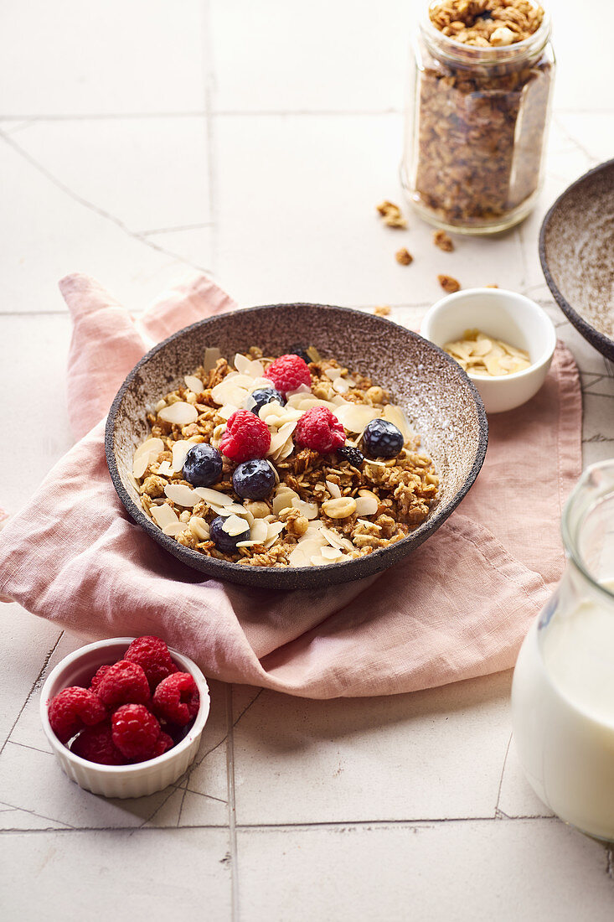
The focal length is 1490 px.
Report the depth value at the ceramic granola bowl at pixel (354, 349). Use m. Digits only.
0.753
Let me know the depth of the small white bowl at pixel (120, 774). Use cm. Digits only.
59.0
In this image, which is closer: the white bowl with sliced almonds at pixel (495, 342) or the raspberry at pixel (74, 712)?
raspberry
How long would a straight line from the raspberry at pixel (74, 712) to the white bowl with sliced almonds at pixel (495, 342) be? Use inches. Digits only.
12.6
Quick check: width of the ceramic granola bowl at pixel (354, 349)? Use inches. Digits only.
7.2
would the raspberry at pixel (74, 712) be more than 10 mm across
Yes.
